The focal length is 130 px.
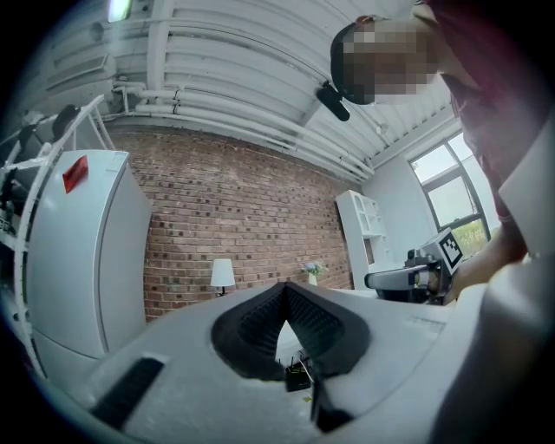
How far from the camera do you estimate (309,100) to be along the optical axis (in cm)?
129.5

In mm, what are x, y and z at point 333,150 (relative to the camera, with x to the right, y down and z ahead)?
(836, -1080, 1789)

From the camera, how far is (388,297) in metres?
0.147

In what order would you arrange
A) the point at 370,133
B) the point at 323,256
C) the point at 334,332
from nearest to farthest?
the point at 334,332, the point at 323,256, the point at 370,133

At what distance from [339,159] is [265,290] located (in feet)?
7.449

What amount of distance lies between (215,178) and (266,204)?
1.823 ft

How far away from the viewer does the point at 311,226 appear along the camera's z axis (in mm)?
1506

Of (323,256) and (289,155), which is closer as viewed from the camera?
(323,256)

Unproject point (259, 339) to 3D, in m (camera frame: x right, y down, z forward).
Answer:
(-0.012, 0.073, 0.063)

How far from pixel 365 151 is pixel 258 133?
2.149 meters

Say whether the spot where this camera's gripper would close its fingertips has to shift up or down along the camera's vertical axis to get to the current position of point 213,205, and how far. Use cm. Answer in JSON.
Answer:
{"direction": "up", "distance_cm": 17.7}

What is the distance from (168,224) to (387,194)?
3.250m

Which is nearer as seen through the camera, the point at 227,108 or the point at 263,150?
the point at 227,108

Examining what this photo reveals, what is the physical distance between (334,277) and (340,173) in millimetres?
1863

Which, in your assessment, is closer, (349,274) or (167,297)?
(167,297)

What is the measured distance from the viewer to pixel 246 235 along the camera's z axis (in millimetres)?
1106

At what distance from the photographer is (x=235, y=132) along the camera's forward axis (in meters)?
1.328

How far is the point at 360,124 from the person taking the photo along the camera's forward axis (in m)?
1.589

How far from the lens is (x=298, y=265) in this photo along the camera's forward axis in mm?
1253

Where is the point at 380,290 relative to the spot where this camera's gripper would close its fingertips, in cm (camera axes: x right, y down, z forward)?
(15.0, 5.6, 5.0)

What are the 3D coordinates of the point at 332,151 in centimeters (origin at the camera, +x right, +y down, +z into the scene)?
(82.7, -107.3, 180.6)

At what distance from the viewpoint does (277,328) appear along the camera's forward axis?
0.082 meters

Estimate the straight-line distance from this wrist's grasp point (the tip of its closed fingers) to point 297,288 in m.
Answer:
0.015

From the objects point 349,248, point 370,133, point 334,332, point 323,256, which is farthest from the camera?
point 370,133

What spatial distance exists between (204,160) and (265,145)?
0.827m

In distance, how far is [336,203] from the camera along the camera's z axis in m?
1.916

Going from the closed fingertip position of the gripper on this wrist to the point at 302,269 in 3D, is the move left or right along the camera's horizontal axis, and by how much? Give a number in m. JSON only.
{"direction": "right", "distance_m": 0.225}
